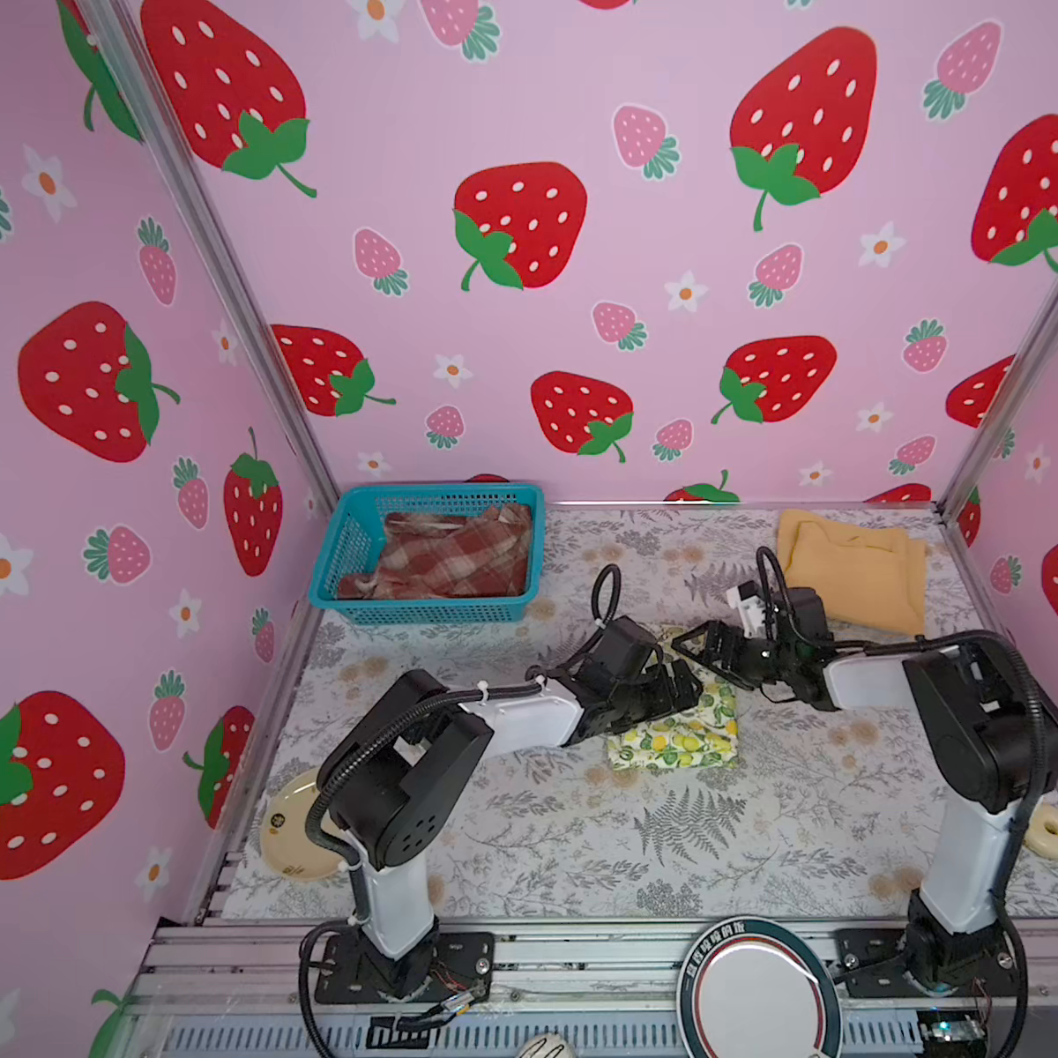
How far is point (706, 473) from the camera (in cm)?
121.8
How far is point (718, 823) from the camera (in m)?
0.865
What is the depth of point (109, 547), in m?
0.708
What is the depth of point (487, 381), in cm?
107.8
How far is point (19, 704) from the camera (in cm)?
60.2
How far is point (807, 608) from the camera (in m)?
0.808
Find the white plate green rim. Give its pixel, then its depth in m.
(750, 986), 0.740 m
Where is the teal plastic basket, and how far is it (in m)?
(357, 528), 1.134 m
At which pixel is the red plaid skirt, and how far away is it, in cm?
(478, 555), 110.7 cm
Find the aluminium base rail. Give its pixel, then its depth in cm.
(212, 990), 74.2 cm
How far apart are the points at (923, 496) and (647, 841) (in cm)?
87.2
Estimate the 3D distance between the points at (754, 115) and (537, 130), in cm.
26.9
